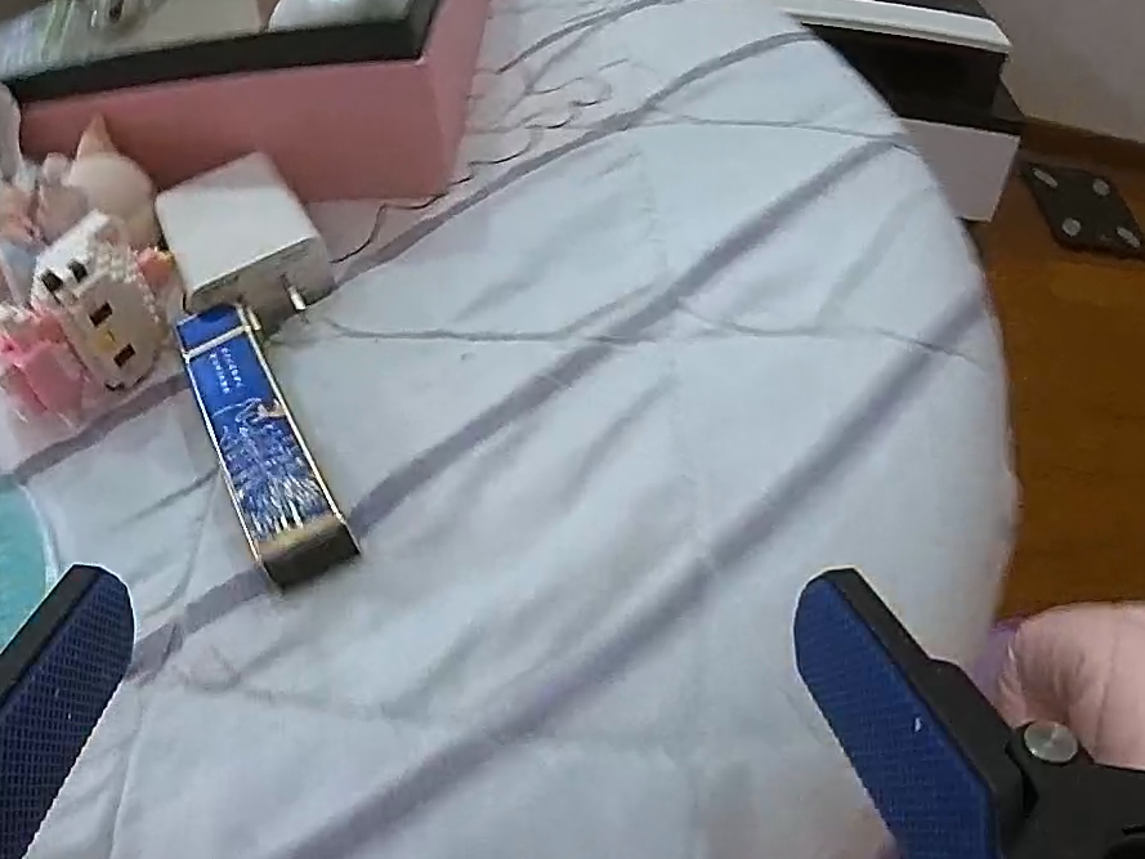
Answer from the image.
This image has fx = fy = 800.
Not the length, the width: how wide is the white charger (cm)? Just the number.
3.8
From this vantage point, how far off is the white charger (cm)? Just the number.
21.0
